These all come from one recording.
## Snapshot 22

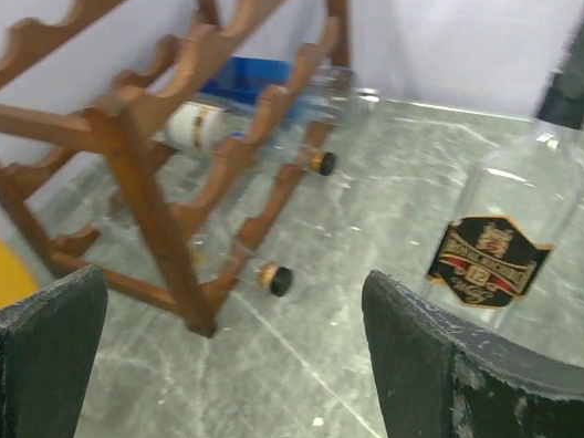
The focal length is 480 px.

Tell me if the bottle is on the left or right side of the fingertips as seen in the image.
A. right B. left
A.
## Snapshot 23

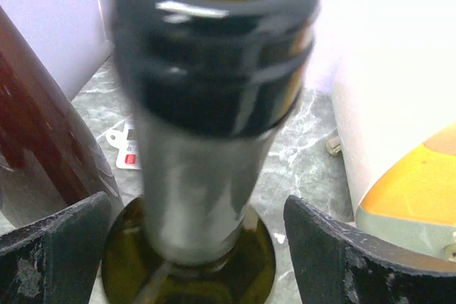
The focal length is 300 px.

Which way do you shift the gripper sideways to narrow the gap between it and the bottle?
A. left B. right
A.
